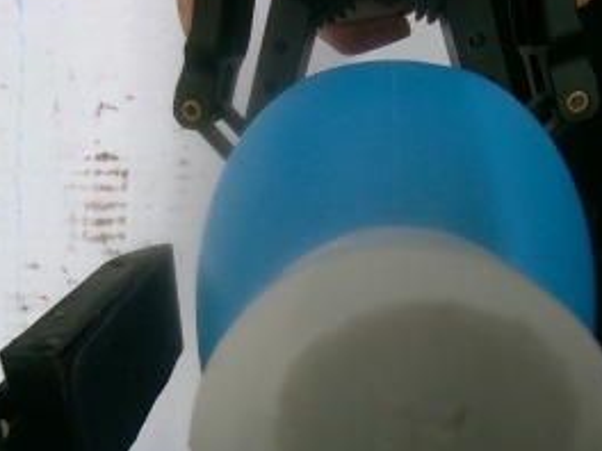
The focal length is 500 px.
The point at (407, 158) and the white cap near (416, 383) are 0.034 metres apart.
The distance separating the point at (147, 183) and the point at (62, 89) is roughly 0.086 metres.
Of the point at (35, 224) and the white cap near (416, 383), the one with the larger depth is the point at (35, 224).
Measured from the camera, the farther of the point at (53, 74) and the point at (407, 158) is the point at (53, 74).
In camera coordinates, the point at (151, 447) has a depth of 0.366 metres.
The actual distance between the point at (151, 447) and the point at (35, 224) is close to 0.182 metres.
Along the camera's viewing axis, the point at (169, 53) is 0.342 metres out.
